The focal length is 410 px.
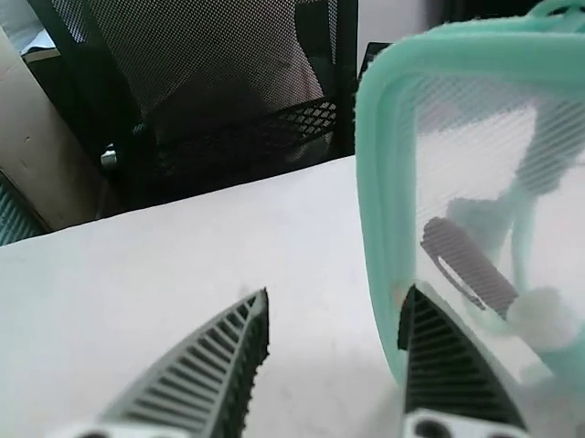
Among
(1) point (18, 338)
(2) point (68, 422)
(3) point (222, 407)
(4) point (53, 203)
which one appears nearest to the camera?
(3) point (222, 407)

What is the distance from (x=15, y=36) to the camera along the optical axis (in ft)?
4.34

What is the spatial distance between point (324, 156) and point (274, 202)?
1.325 ft

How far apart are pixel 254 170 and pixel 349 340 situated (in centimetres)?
54.3

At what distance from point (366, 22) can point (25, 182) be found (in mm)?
1723

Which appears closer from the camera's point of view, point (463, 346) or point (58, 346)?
point (463, 346)

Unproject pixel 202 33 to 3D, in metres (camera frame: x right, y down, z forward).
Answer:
(-0.137, -0.285, 0.631)

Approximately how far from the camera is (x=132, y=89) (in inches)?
26.31

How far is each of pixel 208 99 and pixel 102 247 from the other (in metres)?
0.38

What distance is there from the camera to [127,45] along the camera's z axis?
0.62 metres

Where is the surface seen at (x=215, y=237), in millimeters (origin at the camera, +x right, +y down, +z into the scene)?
(-70, 16, 378)

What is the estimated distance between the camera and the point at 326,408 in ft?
0.79

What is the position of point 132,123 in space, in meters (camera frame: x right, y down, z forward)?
(-0.271, -0.163, 0.702)

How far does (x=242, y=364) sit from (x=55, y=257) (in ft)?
1.17

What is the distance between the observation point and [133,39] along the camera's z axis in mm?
620

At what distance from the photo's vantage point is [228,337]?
0.10 m

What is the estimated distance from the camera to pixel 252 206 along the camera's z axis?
40.7 cm

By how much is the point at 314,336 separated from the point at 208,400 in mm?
202

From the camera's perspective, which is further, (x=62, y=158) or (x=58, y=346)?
(x=62, y=158)

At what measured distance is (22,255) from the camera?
402mm

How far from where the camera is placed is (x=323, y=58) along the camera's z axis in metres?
0.69

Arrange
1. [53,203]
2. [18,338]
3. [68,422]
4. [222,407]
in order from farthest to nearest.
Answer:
1. [53,203]
2. [18,338]
3. [68,422]
4. [222,407]

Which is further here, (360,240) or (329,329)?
(360,240)
